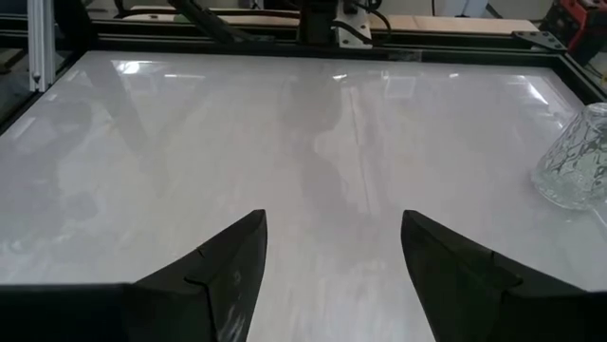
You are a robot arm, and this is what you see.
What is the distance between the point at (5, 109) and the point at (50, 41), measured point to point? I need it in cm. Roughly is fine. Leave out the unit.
11
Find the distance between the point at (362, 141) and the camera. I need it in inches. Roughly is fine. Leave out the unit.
14
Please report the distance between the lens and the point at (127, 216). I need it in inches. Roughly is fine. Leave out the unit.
11
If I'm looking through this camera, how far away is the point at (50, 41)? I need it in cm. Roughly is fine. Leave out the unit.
41
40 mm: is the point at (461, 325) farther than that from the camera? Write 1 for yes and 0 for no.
1
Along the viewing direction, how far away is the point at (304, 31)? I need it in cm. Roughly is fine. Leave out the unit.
46
